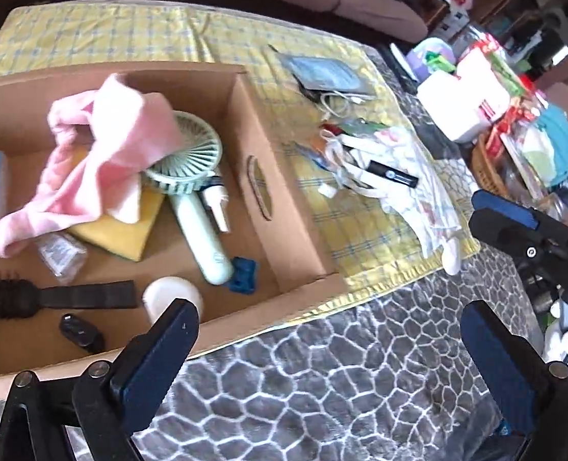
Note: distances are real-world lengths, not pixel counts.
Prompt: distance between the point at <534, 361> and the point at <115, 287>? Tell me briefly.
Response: Straight-line distance, the point at <534, 361> to the point at <115, 287>: 263mm.

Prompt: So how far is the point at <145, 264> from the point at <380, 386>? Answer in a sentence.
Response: The actual distance between the point at <145, 264> and the point at <380, 386> is close to 260mm.

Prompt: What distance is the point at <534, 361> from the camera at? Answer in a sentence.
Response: The z-distance from the camera to the point at <534, 361> is 59mm.

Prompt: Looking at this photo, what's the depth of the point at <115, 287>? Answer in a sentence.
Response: Relative to the camera, the point at <115, 287> sits at a depth of 227mm.

